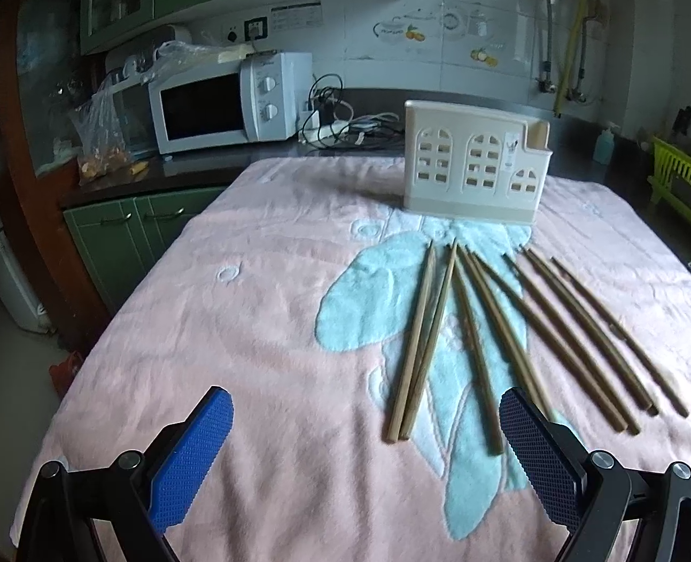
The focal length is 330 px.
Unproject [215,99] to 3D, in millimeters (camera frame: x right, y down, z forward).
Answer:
(-361, -494, 750)

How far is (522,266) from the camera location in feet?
1.07

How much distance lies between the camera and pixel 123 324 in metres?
0.28

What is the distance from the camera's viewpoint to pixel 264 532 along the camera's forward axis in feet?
0.46

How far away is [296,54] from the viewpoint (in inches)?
29.81

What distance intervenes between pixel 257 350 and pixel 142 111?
1100 mm

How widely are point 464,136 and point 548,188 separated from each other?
0.29 m

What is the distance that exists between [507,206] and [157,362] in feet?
1.43

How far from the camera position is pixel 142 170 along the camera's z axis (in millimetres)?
805

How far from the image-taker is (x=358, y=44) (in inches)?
35.96

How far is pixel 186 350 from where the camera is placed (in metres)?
0.25

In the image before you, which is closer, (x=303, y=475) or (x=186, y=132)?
(x=303, y=475)

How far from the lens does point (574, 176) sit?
0.66 meters

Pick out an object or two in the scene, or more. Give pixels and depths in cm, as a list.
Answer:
- cream utensil holder [473,162]: 36.6 cm
- white microwave [225,104]: 75.4 cm
- pink towel [267,325]: 27.1 cm

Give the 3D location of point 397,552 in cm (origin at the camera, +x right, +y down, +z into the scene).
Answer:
(2.5, 14.5, 13.1)

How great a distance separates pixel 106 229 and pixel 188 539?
1000 millimetres

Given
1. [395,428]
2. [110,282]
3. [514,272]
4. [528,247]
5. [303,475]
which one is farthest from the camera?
[110,282]
